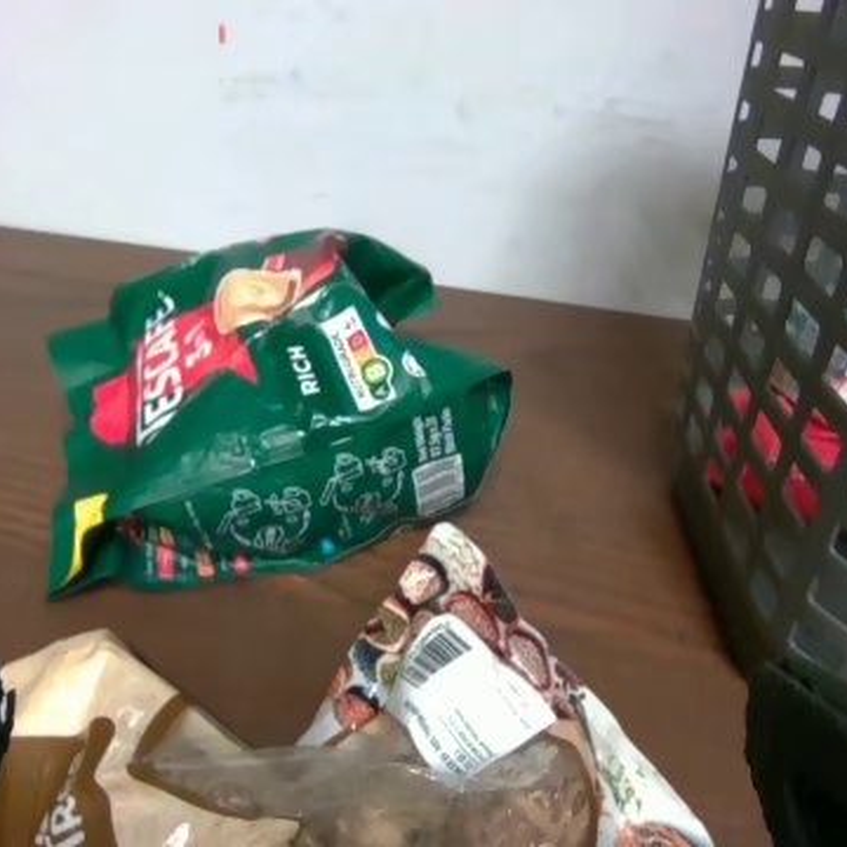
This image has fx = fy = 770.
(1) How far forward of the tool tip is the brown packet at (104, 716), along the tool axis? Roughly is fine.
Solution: 0.09 meters more.
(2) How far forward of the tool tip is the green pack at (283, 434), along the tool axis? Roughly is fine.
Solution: 0.20 meters more.
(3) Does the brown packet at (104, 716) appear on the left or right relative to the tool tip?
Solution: Left, no doubt.
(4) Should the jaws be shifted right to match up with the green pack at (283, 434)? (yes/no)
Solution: No.
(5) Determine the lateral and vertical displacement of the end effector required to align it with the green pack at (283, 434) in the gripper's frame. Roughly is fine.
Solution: It's 0.04 meters left and 0.07 meters down in the gripper's frame.
